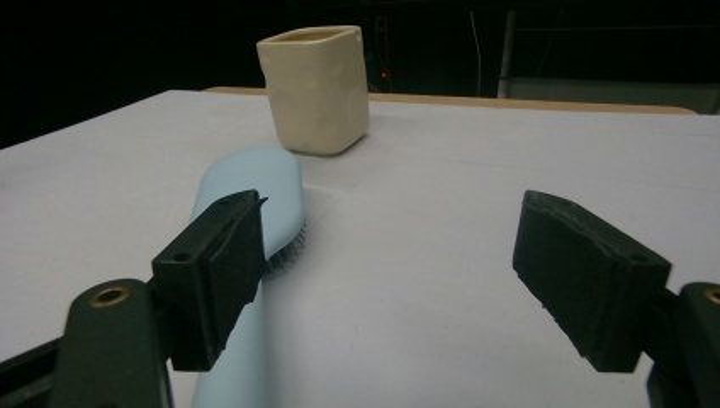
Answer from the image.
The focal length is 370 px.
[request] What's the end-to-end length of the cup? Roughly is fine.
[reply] 5 inches
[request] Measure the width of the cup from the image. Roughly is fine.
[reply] 4 inches
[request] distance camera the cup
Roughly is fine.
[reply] 12 inches
